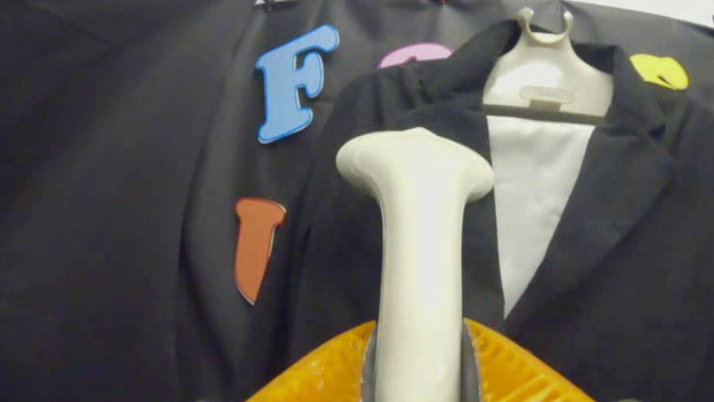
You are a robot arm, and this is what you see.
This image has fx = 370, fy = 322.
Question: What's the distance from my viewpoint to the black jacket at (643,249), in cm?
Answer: 19.8 cm or so.

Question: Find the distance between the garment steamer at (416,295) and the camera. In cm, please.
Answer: Somewhere near 12.1 cm.

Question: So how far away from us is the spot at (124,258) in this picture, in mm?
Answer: Looks like 719 mm.

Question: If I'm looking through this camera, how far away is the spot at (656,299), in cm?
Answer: About 18.4 cm from the camera.

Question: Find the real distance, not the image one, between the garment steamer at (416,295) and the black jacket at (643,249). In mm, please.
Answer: Straight line: 193 mm.

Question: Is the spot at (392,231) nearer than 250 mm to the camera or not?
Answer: Yes.

